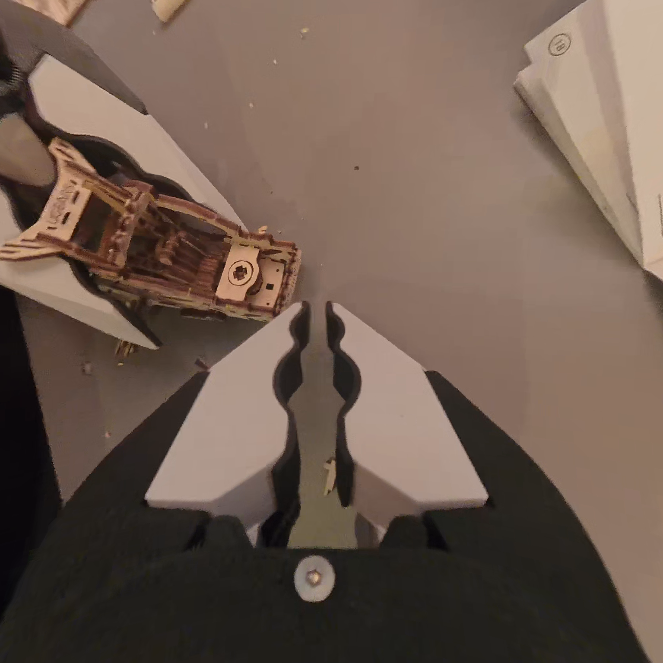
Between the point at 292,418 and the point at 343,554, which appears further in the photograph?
the point at 292,418

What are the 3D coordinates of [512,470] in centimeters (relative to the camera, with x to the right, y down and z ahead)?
(3.6, 2.8, 7.0)

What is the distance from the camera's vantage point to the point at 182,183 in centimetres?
15.4

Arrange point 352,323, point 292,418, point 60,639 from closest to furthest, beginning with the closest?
point 60,639, point 292,418, point 352,323

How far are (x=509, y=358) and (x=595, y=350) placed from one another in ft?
0.089

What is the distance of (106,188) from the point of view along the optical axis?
14.7 cm

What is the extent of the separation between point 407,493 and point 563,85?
0.478 feet

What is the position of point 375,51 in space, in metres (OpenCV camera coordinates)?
(0.020, -0.134, 0.171)

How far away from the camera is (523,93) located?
0.142 meters

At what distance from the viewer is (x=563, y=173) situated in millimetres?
136

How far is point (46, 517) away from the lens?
0.241 metres

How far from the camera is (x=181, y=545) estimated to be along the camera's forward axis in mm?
55

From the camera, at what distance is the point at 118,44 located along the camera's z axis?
248 millimetres

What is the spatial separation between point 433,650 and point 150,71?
12.42 inches

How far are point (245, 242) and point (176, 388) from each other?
3.76 inches

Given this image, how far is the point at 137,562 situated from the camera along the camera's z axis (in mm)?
53

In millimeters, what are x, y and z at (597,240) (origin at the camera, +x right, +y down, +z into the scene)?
(95, -32, 130)

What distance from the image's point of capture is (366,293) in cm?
16.0

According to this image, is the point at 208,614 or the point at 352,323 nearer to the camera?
the point at 208,614

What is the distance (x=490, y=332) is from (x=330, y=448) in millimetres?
85

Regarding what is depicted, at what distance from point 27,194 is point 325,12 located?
0.177 meters

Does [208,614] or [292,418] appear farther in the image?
[292,418]

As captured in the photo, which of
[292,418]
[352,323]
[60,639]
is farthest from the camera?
[352,323]
